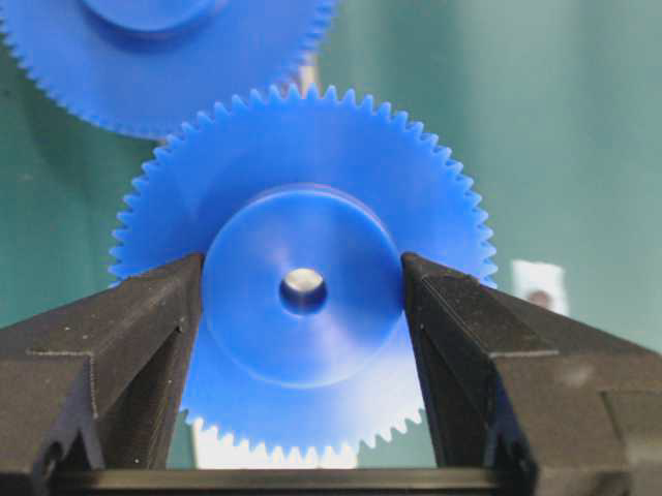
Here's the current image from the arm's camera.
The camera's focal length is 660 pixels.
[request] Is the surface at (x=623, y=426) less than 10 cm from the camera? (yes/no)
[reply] yes
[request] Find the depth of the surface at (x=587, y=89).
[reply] about 25.9 cm
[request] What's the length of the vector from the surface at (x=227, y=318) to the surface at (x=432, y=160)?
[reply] about 6.5 cm
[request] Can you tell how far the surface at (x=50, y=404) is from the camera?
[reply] about 8.8 cm
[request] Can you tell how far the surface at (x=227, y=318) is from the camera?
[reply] about 16.2 cm
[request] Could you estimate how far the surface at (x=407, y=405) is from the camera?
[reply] about 17.0 cm
